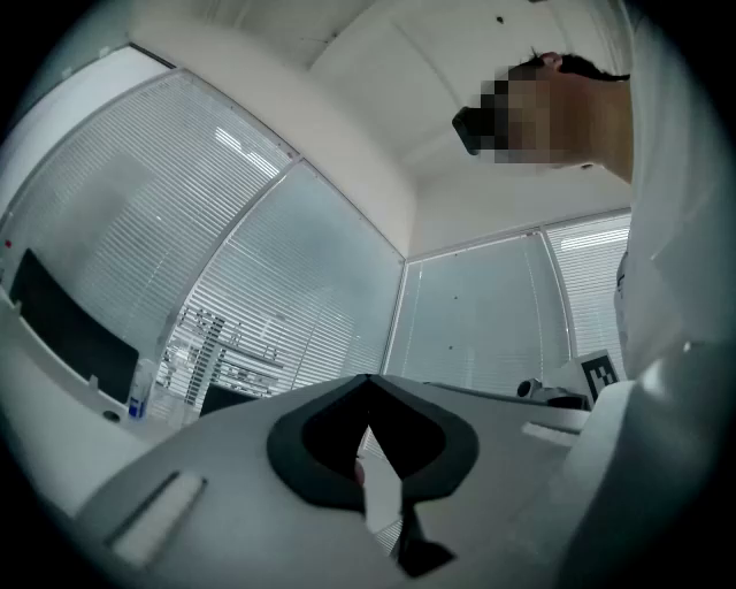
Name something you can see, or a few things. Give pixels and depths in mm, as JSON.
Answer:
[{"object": "slatted blinds", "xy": [231, 288], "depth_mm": 632}]

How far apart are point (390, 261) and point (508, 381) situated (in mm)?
1177

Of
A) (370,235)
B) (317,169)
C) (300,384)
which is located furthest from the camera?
(370,235)

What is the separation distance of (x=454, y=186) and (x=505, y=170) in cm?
59.0

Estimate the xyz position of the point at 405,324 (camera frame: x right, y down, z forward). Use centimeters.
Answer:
(27.9, 25.4, 130.5)

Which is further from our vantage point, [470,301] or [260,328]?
[470,301]

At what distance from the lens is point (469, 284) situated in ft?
3.608

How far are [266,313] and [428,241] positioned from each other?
1.457 metres

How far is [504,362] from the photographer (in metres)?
0.746

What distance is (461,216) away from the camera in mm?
1435

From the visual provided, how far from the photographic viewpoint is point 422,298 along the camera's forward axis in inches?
51.77

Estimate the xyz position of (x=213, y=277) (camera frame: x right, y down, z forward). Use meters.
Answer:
(-0.646, -0.059, 0.577)

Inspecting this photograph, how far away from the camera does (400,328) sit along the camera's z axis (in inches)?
51.97

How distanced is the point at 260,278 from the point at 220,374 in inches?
17.86

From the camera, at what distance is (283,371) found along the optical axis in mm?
744

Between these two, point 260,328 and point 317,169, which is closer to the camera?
point 260,328

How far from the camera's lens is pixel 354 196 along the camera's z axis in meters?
1.228

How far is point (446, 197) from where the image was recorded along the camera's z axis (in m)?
1.704
